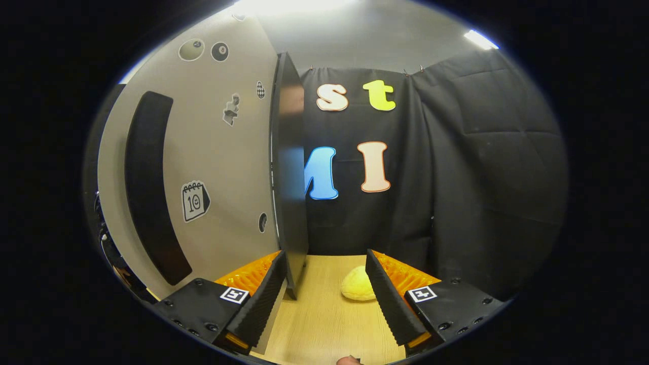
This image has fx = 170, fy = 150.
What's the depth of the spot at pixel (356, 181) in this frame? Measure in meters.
0.801 meters.

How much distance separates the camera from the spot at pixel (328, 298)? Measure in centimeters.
45.2 centimeters.

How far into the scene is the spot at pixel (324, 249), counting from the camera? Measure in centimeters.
82.2 centimeters.

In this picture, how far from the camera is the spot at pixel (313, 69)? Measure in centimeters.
84.7 centimeters.

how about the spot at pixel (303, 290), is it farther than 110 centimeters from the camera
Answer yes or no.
No.

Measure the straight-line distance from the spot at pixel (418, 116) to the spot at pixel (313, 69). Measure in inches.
30.6 inches.

